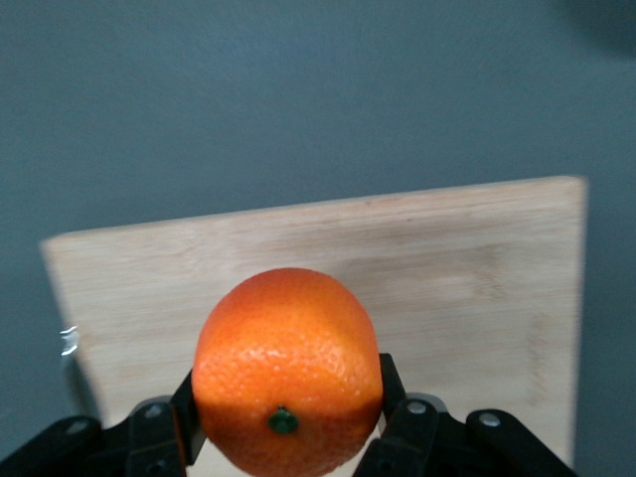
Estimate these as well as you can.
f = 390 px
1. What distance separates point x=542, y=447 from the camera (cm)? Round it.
It's roughly 9 centimetres from the lens.
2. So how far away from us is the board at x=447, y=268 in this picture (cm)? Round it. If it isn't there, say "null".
It's about 24 centimetres away.
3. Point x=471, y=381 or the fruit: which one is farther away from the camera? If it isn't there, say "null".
Point x=471, y=381 is deeper.
